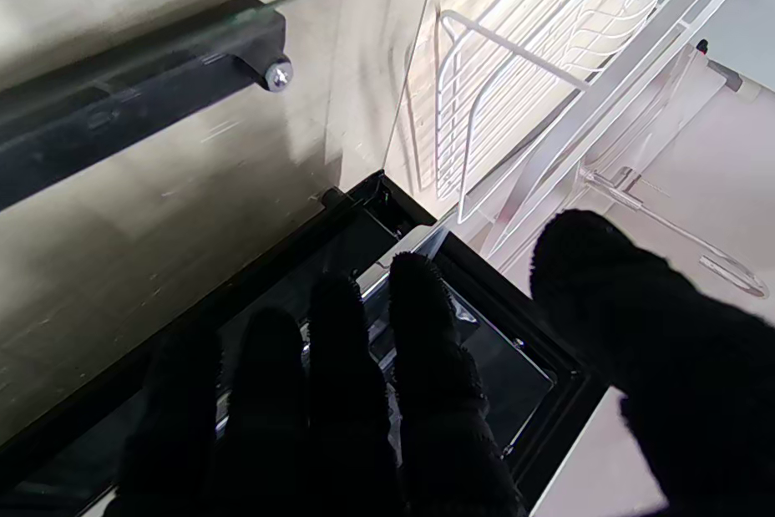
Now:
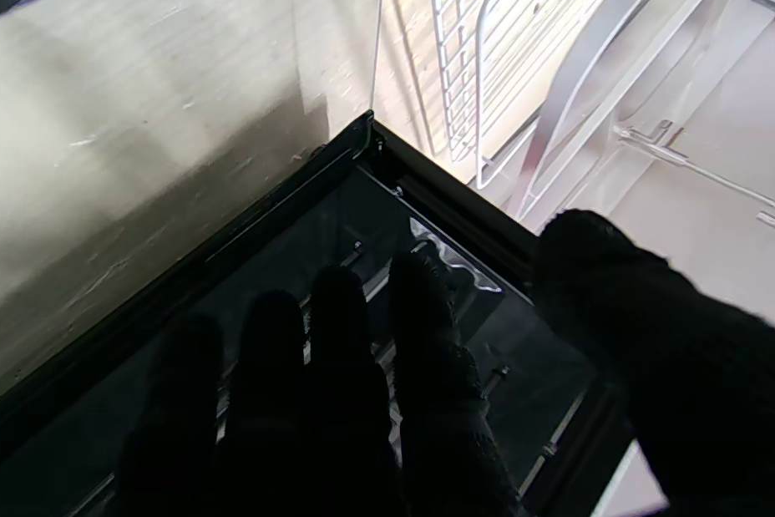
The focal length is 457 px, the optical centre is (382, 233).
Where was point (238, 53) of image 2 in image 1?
[286, 124]
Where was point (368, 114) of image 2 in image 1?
[380, 172]
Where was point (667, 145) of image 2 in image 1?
[626, 190]
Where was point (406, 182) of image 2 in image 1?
[404, 227]
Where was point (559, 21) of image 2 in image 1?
[538, 80]
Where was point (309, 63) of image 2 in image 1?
[335, 127]
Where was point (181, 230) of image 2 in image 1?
[217, 257]
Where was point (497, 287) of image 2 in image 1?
[473, 318]
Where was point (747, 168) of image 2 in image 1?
[694, 216]
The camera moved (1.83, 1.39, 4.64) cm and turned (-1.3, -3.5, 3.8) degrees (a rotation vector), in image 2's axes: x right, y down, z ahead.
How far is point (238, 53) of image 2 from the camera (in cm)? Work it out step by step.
Match in image 1: (286, 124)
Lens distortion: small
Corrected for the turn = (286, 124) rotated by (1.3, 3.5, -3.8) degrees = (307, 120)
Shift in x = 307 - 238 = 69 px
Pixels from centre = 307 - 382 = -75 px
Depth = (focal length × move right - pixels from centre × move ahead) / shift = (457 × 1.83 - (-75) × 4.64) / 69 = (836.31 - (-348)) / 69 = 1184.31 / 69 = 17.2 cm
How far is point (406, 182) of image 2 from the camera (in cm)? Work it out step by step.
Match in image 1: (404, 227)
Lens distortion: small
Corrected for the turn = (404, 227) rotated by (1.3, 3.5, -3.8) degrees = (431, 214)
Shift in y = 214 - 182 = 32 px
Pixels from centre = 214 - 233 = -19 px
Depth = (focal length × move down - pixels from centre × move ahead) / shift = (457 × 1.39 - (-19) × 4.64) / 32 = (635.23 - (-88.16)) / 32 = 723.39 / 32 = 22.6 cm
